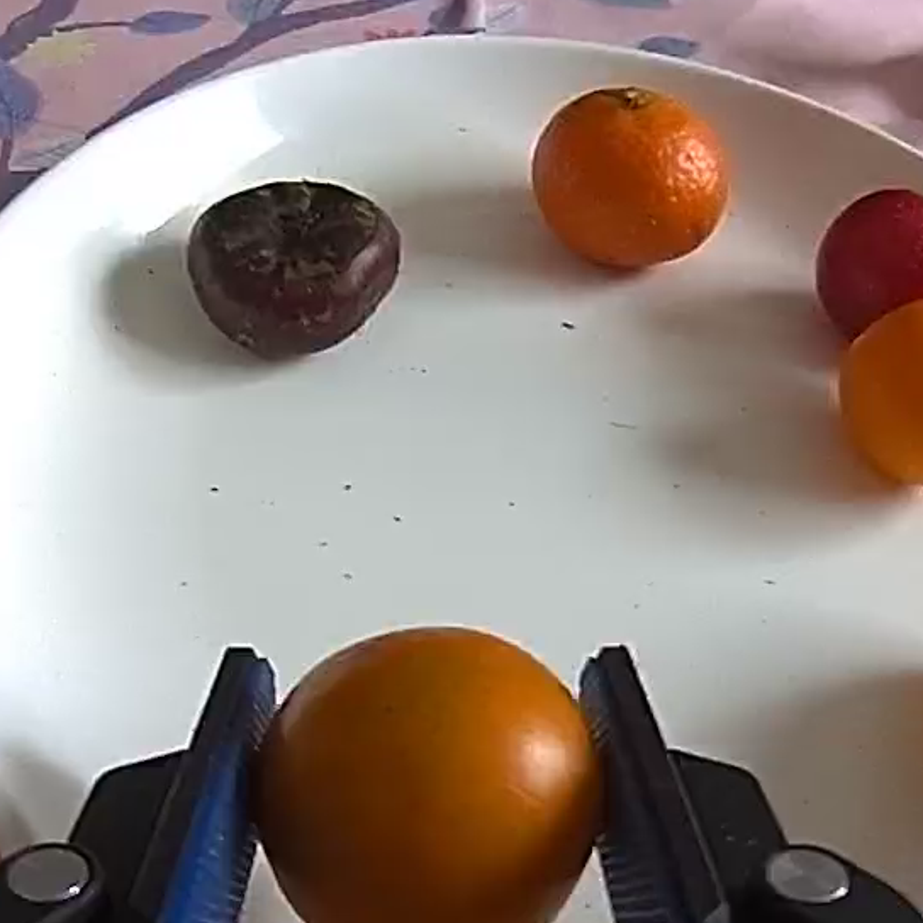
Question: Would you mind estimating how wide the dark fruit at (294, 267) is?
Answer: 1.7 in

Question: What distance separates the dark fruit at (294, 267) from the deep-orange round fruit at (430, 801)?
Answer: 5.0 in

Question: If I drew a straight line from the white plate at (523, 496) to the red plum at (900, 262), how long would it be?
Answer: 3.8 in

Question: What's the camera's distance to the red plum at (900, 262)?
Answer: 8.1 in

